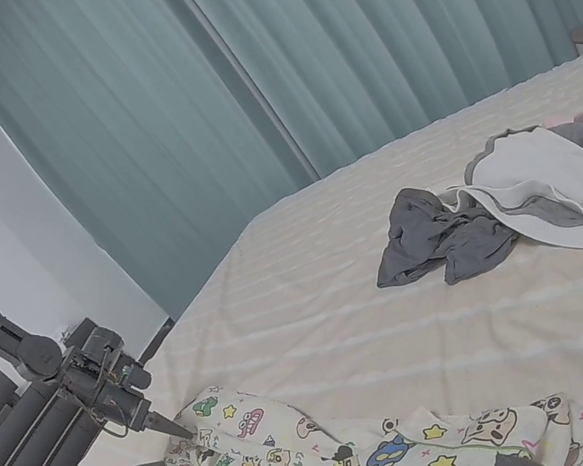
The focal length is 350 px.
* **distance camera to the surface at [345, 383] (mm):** 427
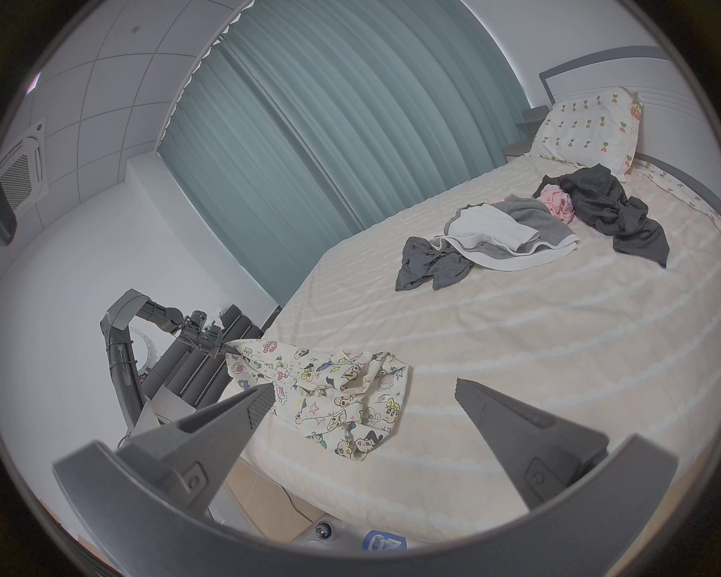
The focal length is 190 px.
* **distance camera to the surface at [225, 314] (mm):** 1990
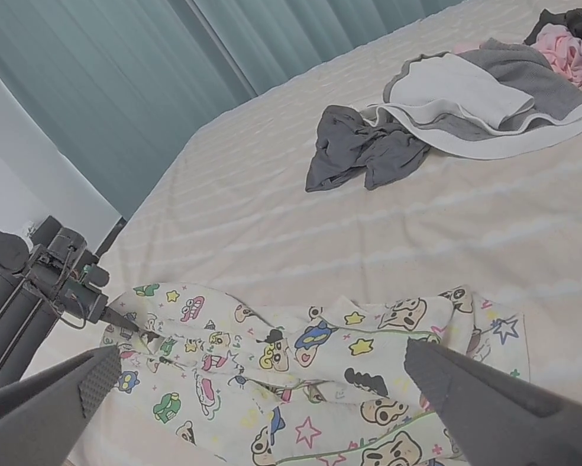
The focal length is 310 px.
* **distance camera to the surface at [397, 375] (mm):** 231
